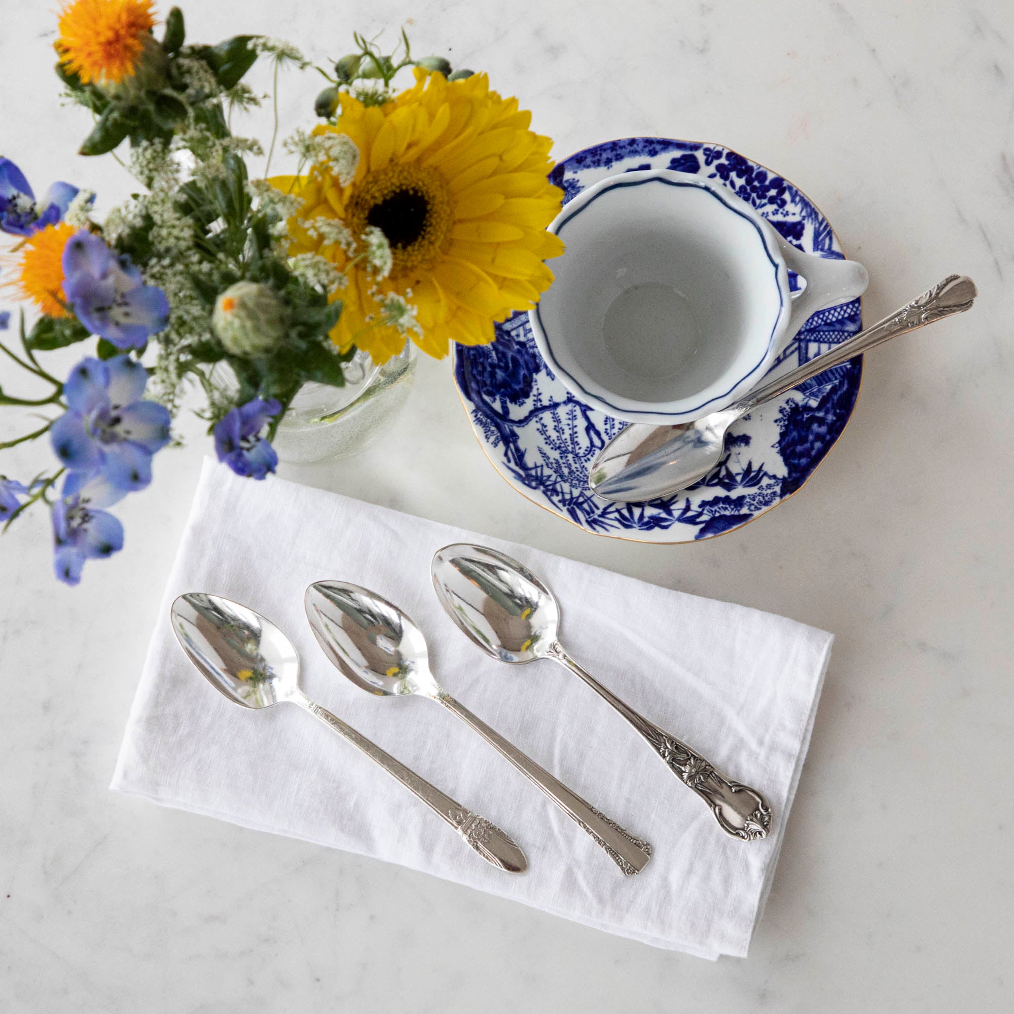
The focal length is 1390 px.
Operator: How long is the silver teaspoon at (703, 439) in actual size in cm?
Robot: 14.7
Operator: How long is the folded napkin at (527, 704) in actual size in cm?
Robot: 22.8
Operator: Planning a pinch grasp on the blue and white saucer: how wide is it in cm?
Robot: 13.7
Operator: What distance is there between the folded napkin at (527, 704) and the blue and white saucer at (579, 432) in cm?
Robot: 9.7
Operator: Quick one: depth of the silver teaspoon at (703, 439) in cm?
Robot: 47.0
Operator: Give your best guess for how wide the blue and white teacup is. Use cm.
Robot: 11.1
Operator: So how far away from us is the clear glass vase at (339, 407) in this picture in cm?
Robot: 44.1
